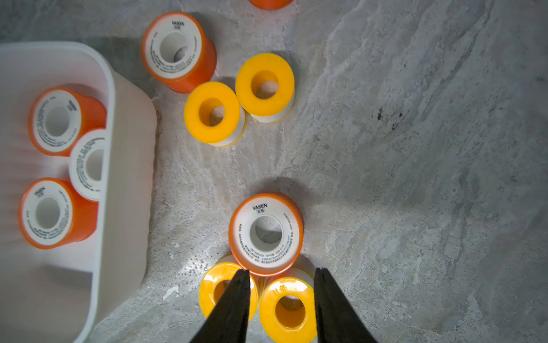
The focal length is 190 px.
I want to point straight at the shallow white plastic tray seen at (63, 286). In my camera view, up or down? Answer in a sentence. Pointing the TCP at the shallow white plastic tray seen at (63, 286) means moving it in the image down.
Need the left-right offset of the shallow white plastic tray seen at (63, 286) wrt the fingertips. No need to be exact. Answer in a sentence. Seen from the wrist camera, the shallow white plastic tray seen at (63, 286) is offset from the fingertips by 241 millimeters left.
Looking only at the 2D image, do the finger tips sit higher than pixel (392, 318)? Yes.
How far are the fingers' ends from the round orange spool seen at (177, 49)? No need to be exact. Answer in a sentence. The straight-line distance between the gripper tips and the round orange spool seen at (177, 49) is 243 millimeters.
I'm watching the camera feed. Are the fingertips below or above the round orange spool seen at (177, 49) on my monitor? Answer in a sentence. The fingertips appear below the round orange spool seen at (177, 49) in the picture.
